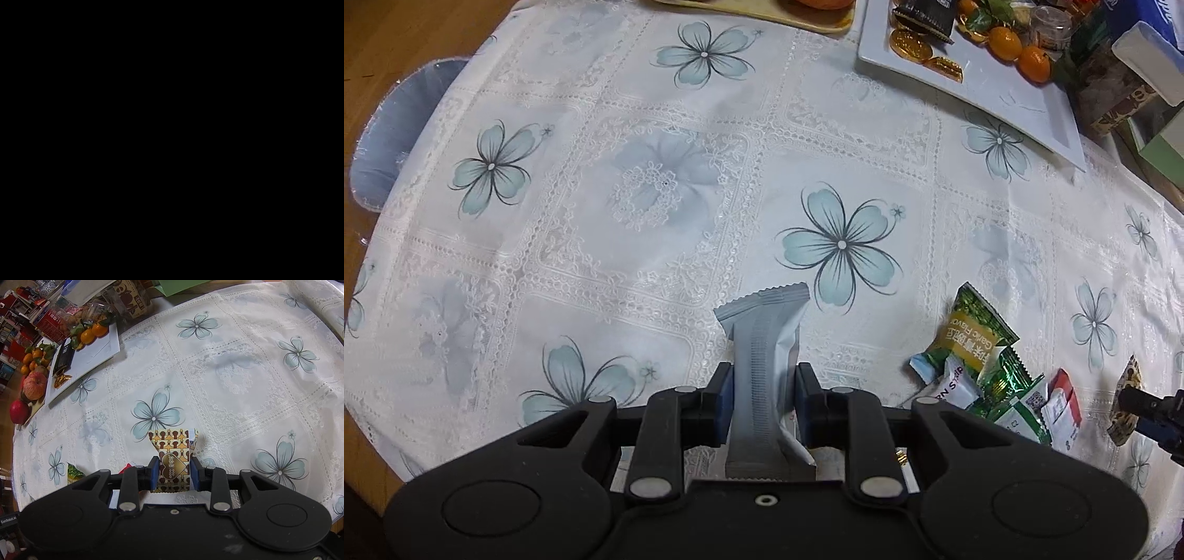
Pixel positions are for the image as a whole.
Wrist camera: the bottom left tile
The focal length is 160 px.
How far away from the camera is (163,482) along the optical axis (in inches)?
5.32

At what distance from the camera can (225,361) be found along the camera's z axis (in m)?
0.217

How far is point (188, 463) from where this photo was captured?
5.51 inches

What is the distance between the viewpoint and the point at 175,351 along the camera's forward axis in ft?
0.807

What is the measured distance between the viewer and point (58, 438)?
0.914 feet

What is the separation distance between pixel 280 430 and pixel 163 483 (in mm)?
154

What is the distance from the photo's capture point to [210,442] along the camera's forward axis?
19.4cm

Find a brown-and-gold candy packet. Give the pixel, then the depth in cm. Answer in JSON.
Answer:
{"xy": [172, 458], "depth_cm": 14.2}

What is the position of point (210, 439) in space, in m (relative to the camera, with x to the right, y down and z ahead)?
(0.042, 0.022, 0.195)

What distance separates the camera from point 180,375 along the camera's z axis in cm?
23.1

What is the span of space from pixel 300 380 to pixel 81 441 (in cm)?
37.0

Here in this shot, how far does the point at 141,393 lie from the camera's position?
0.795 feet

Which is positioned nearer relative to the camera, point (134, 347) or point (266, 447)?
point (266, 447)

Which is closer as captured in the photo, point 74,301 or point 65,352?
point 74,301

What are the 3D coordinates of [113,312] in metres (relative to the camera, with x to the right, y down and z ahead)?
(-0.143, -0.248, 0.284)

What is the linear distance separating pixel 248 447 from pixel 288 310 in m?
0.297

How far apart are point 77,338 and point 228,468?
445mm

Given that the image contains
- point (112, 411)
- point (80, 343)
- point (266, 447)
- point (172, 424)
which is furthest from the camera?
point (80, 343)
